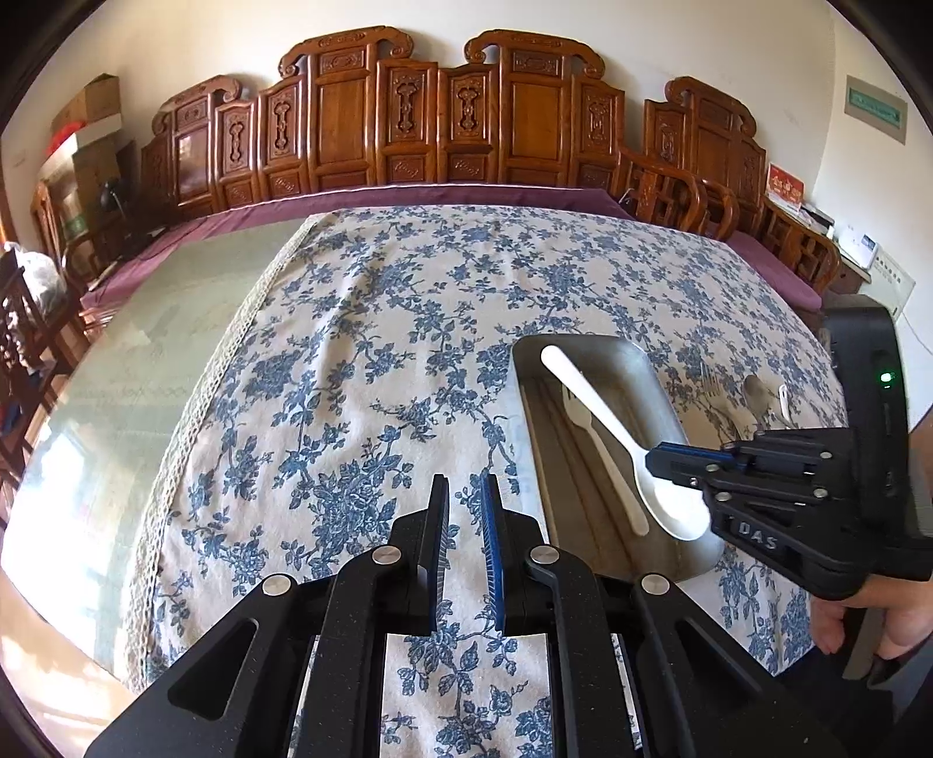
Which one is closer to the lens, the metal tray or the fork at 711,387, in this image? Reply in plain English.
For the metal tray versus the fork at 711,387, closer to the camera is the metal tray.
